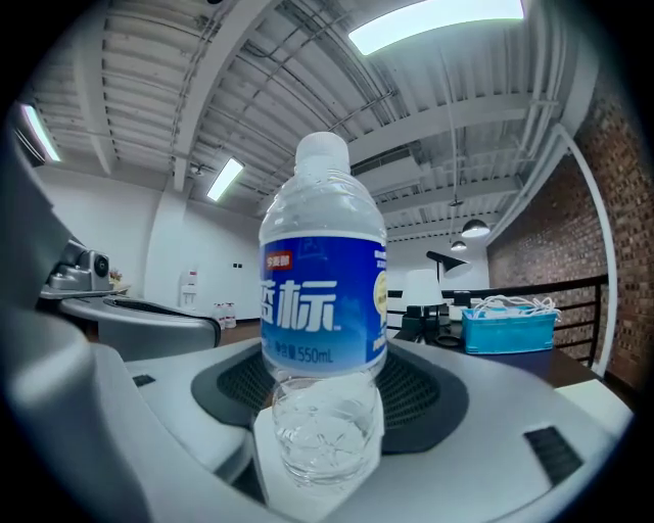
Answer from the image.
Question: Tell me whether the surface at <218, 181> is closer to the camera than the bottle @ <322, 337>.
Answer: no

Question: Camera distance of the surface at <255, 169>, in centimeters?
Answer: 220.9 cm

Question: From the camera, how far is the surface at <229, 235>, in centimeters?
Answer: 291.9 cm

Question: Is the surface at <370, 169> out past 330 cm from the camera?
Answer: no

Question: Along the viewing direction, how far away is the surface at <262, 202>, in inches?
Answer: 123.6 in

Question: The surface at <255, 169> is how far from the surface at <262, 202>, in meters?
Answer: 0.996 m

